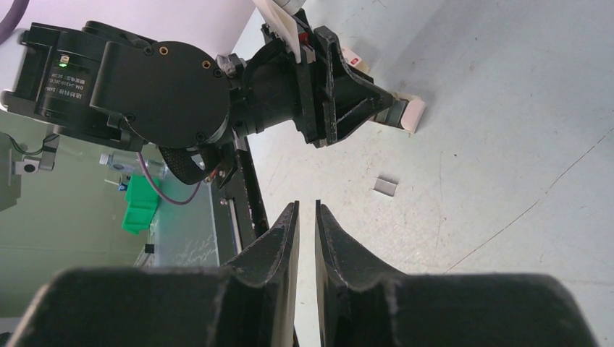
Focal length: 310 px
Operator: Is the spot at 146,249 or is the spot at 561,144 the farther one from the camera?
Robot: the spot at 146,249
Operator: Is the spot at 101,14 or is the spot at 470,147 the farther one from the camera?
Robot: the spot at 101,14
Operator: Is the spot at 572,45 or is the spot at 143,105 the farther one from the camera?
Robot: the spot at 572,45
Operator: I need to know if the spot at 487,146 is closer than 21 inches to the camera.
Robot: yes
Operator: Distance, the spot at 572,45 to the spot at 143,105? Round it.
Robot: about 11 inches
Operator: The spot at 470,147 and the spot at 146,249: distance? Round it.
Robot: about 36 inches
